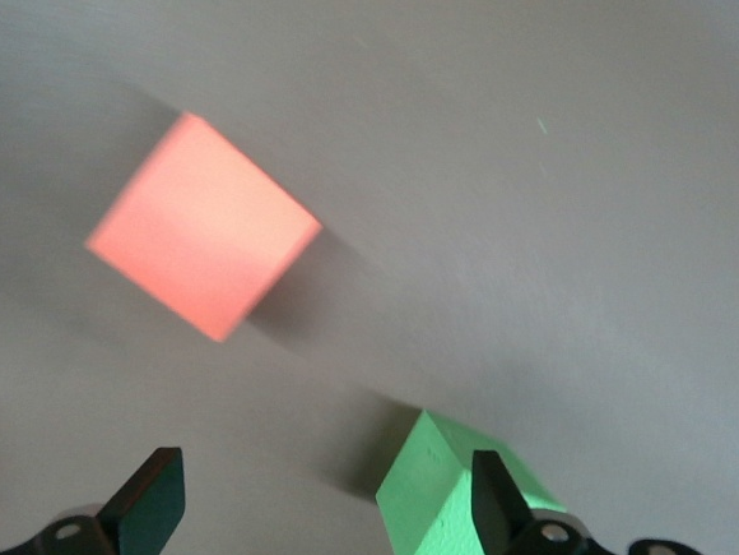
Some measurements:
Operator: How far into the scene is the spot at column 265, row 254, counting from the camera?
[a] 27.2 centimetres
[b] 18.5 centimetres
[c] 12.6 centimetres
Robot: b
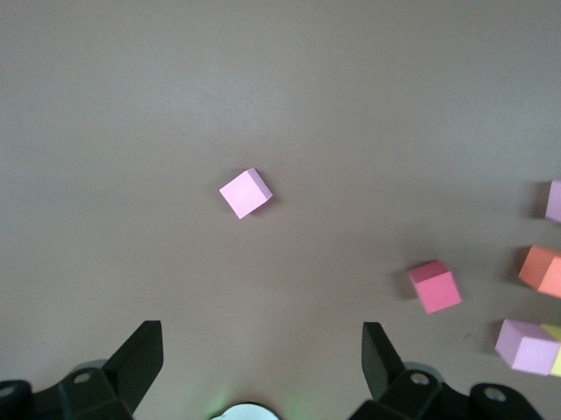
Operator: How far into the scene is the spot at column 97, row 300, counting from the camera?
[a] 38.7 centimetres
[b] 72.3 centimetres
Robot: b
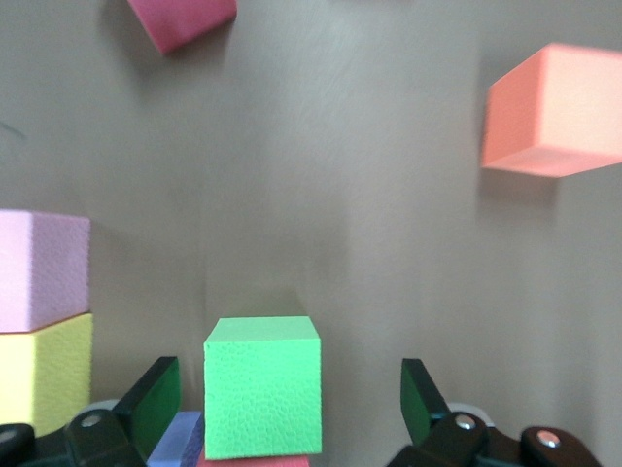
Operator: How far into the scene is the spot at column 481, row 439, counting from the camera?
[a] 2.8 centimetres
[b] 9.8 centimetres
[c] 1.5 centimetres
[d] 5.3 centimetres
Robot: b
